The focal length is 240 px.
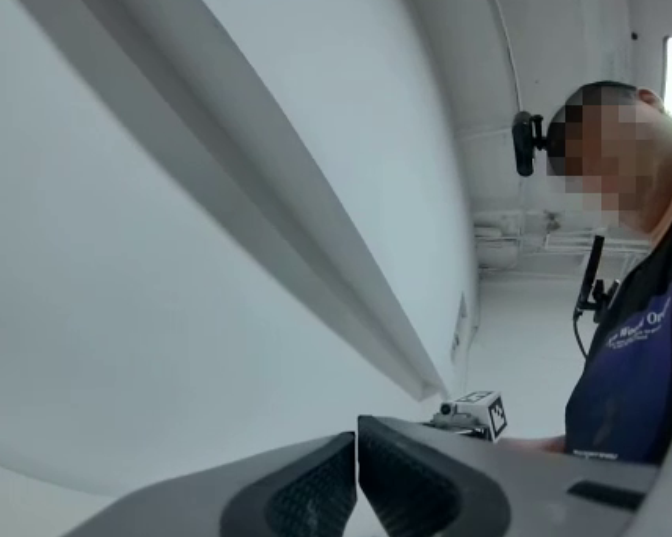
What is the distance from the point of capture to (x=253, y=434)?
19.20 inches

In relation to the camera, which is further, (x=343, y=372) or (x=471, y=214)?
(x=471, y=214)

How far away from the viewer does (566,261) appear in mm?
2074

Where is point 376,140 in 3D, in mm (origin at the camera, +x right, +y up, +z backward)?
(107, 361, -631)

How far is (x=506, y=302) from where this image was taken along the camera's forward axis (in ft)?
7.67

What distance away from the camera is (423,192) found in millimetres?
946

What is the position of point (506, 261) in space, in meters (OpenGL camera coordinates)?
(1.955, 0.131, -2.377)

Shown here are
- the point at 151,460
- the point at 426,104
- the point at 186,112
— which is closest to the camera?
the point at 151,460

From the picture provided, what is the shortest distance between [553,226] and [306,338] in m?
2.23

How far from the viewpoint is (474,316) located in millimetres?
2307

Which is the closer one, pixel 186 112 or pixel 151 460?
pixel 151 460

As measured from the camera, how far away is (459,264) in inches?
62.57

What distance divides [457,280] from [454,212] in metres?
0.47

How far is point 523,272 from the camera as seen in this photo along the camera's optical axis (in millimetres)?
2431

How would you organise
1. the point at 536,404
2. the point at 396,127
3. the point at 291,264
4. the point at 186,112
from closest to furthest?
the point at 186,112 < the point at 291,264 < the point at 396,127 < the point at 536,404

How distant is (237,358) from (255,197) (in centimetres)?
36.9

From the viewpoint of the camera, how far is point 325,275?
733 mm

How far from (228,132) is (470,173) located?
80.94 inches

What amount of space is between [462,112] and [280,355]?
6.659ft

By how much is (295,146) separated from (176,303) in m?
0.36

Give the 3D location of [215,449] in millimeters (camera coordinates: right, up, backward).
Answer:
(-276, -392, -407)

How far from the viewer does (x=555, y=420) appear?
1.33m

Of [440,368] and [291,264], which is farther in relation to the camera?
[440,368]
